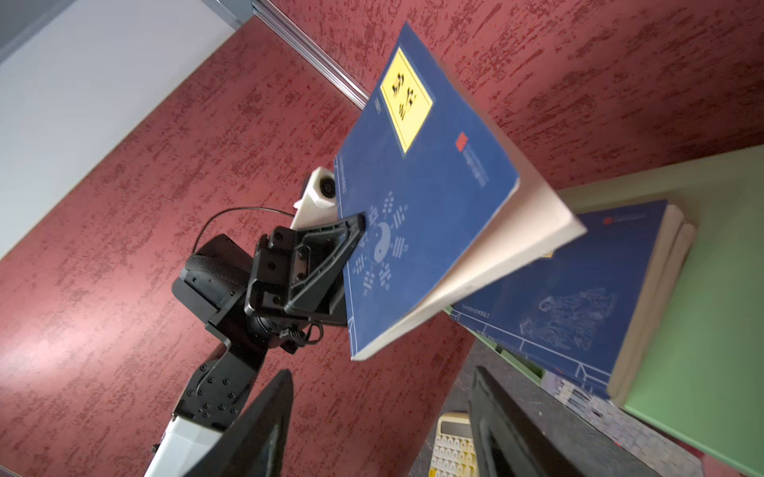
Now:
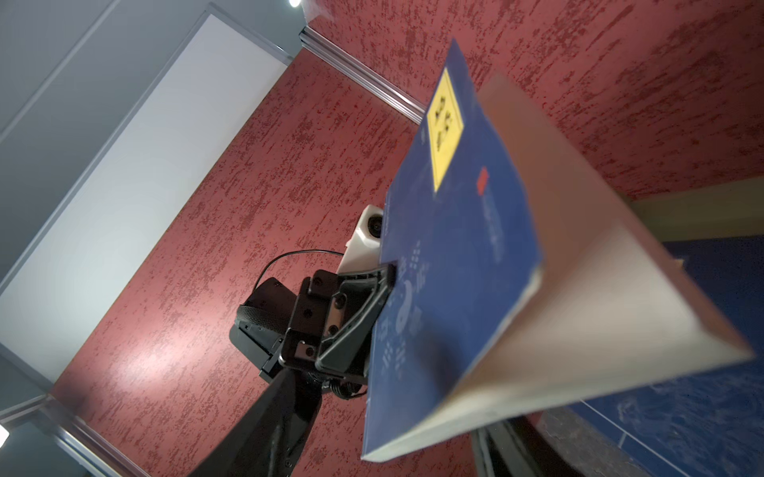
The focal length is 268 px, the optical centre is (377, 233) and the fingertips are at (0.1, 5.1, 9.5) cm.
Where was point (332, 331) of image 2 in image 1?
[301, 277]
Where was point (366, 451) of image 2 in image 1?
[355, 352]
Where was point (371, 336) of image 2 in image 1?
[342, 275]
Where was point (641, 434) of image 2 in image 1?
[533, 337]
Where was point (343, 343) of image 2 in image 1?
[316, 284]
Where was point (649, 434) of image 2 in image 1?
[538, 336]
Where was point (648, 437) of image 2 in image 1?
[537, 338]
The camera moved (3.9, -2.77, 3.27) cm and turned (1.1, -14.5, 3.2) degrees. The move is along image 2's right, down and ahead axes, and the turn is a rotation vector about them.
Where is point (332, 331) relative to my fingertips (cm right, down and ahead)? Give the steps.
Same point in image 1: (301, 277)
Lens distortion: small
Without the rotation = (301, 277) rotated by (-1.1, 14.5, -3.2) degrees = (373, 283)
Parallax in y = 283 - 331 = -48 px
Pixels from centre = 283 - 233 = 50 px
Depth = (focal length · move down - pixels from centre · move ahead) / parallax = (268 · (-2.77) - 50 · 3.27) / (-48) = (-742.36 - 163.5) / (-48) = -905.86 / (-48) = 18.9 cm
Right of the camera ≈ -3.1 cm
Down from the camera ≈ 6.4 cm
From the fingertips = (right, down, depth) - fingertips = (-3.1, 6.4, 18.9) - (0.1, 5.1, 9.5) = (-3.2, 1.3, 9.4) cm
Is that point where the fingertips would close? no
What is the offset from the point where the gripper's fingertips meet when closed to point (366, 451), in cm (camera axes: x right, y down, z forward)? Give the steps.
Same point in image 1: (355, 352)
Lens distortion: small
Without the rotation = (355, 352) rotated by (-1.1, 14.5, -3.2) degrees = (430, 359)
Parallax in y = 359 - 451 = -92 px
Pixels from centre = 359 - 233 = 126 px
Depth = (focal length · move down - pixels from centre · move ahead) / parallax = (268 · (-2.77) - 126 · 3.27) / (-92) = (-742.36 - 412.02) / (-92) = -1154.38 / (-92) = 12.5 cm
Right of the camera ≈ -0.5 cm
Down from the camera ≈ 9.5 cm
From the fingertips = (right, down, depth) - fingertips = (-0.5, 9.5, 12.5) - (0.1, 5.1, 9.5) = (-0.6, 4.4, 3.0) cm
Is that point where the fingertips would close? no
